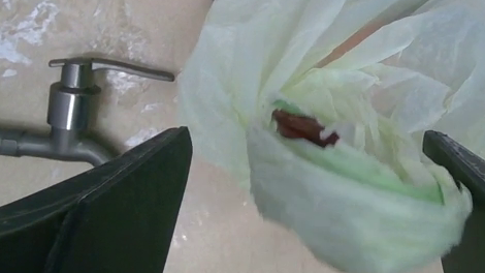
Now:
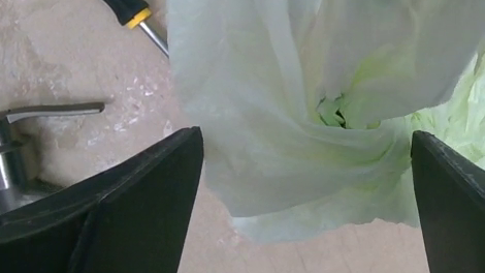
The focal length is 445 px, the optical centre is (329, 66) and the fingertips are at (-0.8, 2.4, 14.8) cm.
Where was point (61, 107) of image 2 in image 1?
[138, 67]
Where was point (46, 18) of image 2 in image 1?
out of view
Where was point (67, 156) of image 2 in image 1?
[122, 115]
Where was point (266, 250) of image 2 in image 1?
[272, 244]
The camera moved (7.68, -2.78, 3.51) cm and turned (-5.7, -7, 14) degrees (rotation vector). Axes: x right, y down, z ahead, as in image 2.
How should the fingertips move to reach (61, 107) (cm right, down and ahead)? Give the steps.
In image 1: (138, 67)
Lens distortion: small
Without the rotation = (138, 67) rotated by (5.7, 7, -14) degrees = (199, 62)
Shift in x = 199 - 61 = 138 px
Pixels from centre = 199 - 329 = -130 px
Depth = (focal length * move right - pixels from centre * move ahead) / shift = (445 * 7.68 - (-130) * 3.51) / 138 = (3417.6 - (-456.3)) / 138 = 3873.9 / 138 = 28.1 cm
Right of the camera: about -17.1 cm
Down from the camera: about 2.6 cm
Offset = (right, down, depth) - fingertips = (-17.1, 2.6, 28.1) - (-0.8, 2.4, 14.8) = (-16.3, 0.2, 13.3) cm
Between the fingers? no
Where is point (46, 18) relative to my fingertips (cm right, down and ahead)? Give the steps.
In image 1: out of view, so can't triangulate
Estimated depth: about 27.8 cm
Right of the camera: about -17.8 cm
Down from the camera: about -3.1 cm
Offset = (right, down, depth) - fingertips = (-17.8, -3.1, 27.8) - (-0.8, 2.4, 14.8) = (-17.0, -5.5, 13.0) cm
Between the fingers? no
